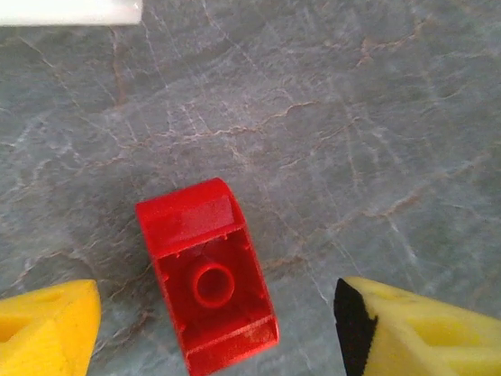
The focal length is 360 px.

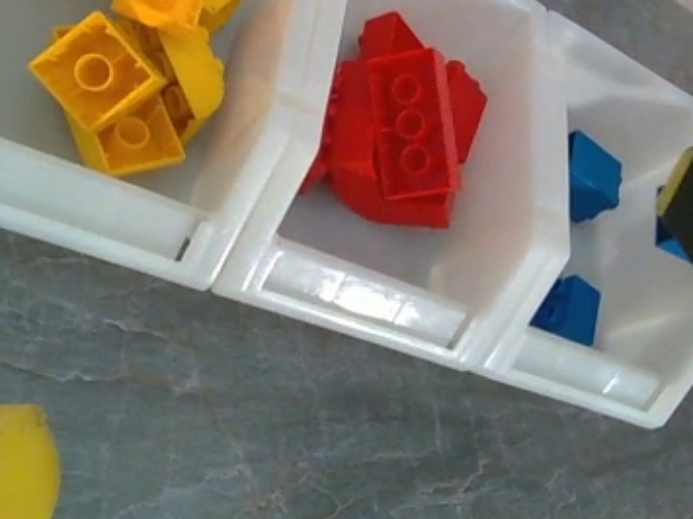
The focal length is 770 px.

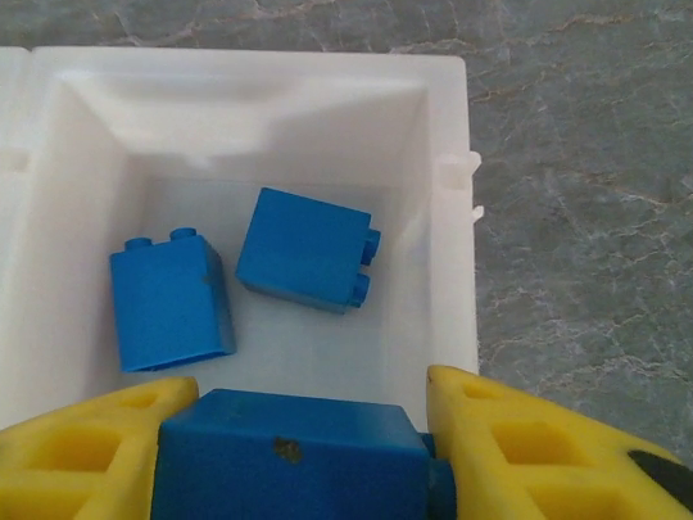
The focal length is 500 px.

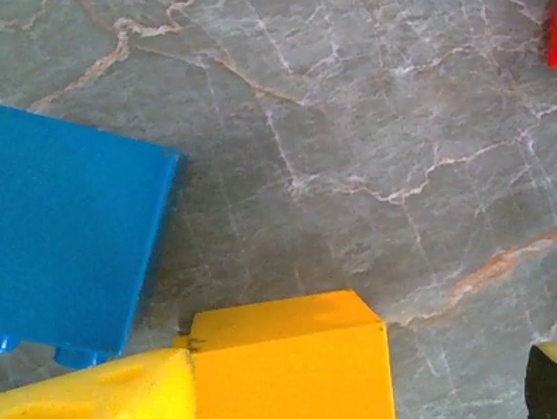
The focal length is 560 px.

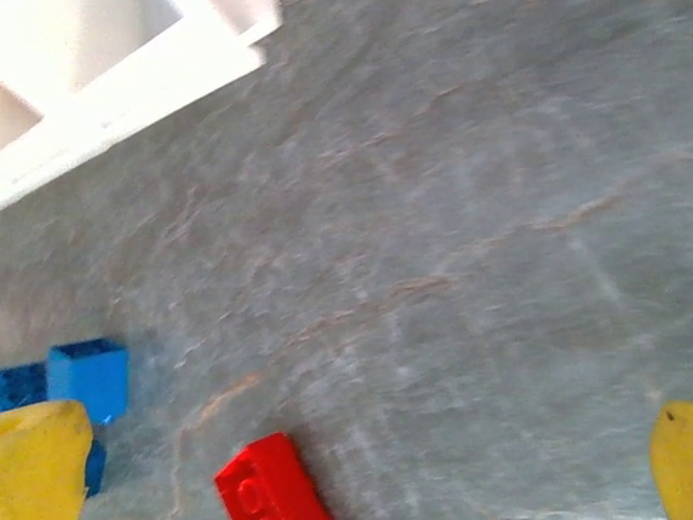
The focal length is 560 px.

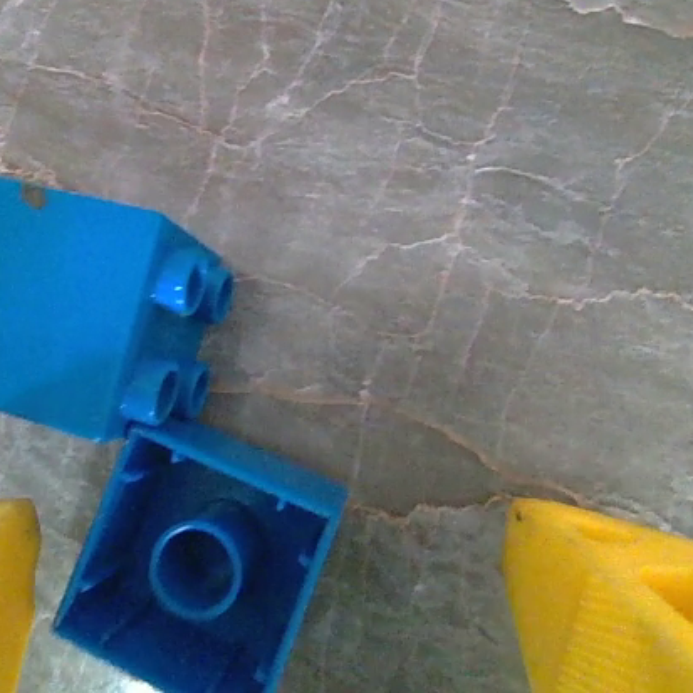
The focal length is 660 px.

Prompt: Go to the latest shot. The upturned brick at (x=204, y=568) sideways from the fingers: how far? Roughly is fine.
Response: 1 centimeter to the left.

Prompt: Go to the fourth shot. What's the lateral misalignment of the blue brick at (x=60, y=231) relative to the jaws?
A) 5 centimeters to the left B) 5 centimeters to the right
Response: A

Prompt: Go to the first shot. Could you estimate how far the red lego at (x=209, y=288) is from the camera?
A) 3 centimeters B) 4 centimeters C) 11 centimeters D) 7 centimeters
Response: C

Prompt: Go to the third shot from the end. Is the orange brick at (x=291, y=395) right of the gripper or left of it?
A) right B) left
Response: B

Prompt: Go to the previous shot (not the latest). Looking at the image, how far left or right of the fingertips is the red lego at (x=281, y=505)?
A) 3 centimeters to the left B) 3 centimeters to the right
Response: A

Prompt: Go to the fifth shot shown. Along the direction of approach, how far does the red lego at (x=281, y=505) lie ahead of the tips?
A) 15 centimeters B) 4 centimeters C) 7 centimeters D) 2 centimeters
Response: C

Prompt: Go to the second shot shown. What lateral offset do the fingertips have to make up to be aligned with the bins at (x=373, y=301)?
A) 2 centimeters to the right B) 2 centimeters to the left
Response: B

